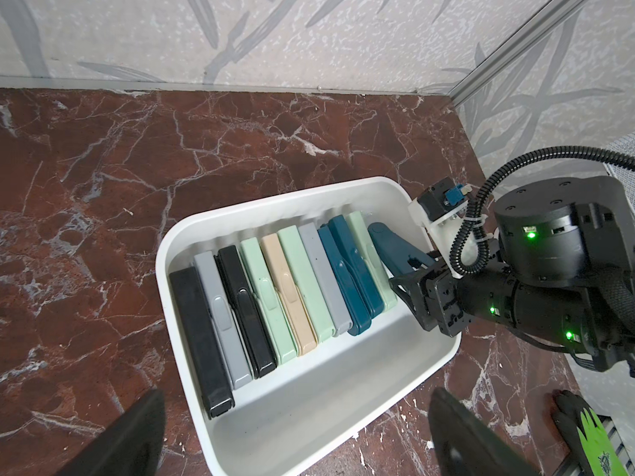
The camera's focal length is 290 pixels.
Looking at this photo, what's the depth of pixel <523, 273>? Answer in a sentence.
It's about 23.8 centimetres away.

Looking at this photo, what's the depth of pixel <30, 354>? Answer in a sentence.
It's about 24.5 centimetres away.

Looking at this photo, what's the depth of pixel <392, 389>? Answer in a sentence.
It's about 34.2 centimetres away.

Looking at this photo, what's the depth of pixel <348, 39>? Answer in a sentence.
It's about 47.6 centimetres away.

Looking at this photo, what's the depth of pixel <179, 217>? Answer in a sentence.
It's about 34.3 centimetres away.

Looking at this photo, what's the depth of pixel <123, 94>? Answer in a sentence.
It's about 35.4 centimetres away.

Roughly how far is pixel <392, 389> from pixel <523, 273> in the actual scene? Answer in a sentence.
They're about 19.0 centimetres apart.

